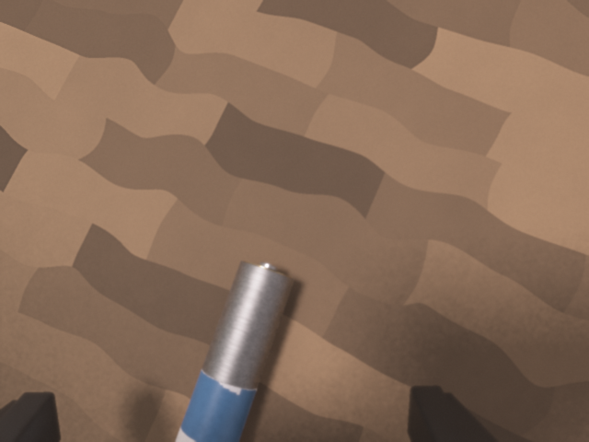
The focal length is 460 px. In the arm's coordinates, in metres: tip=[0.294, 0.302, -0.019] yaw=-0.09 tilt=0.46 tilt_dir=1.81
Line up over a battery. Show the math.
Battery: pixel (236, 354)
Where the gripper would land: (261, 390)
Gap right in the picture ≈ -0.003 m
Gap up in the picture ≈ 0.010 m
Picture right, in the arm's axes = (cos(yaw), sin(yaw)) = (cos(-0.09), sin(-0.09)) = (0.996, -0.090)
Picture up, in the arm's axes = (-sin(yaw), cos(yaw)) = (0.090, 0.996)
Move = gap right · picture right + gap up · picture up = -0.003 · (0.996, -0.090) + 0.010 · (0.090, 0.996) = (-0.002, 0.010) m
New position = tip + move = (0.294, 0.302) + (-0.002, 0.010) = (0.292, 0.312) m
Distance to move = √((-0.002)² + 0.010²) = 0.010 m
Lined up before the move (within 0.02 m)? 0.010 < 0.02, so yes
